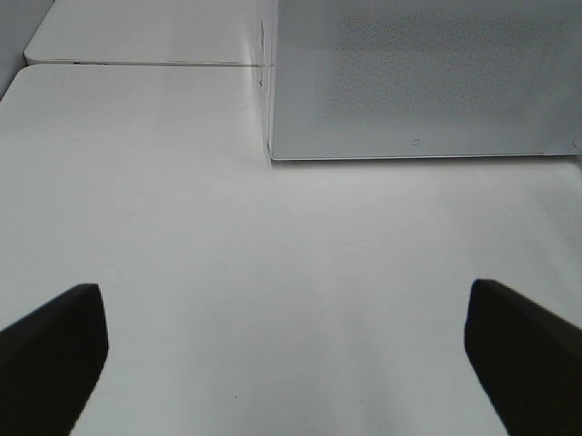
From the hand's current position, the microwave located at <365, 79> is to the right.
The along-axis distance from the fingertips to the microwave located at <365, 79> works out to 14.5 in.
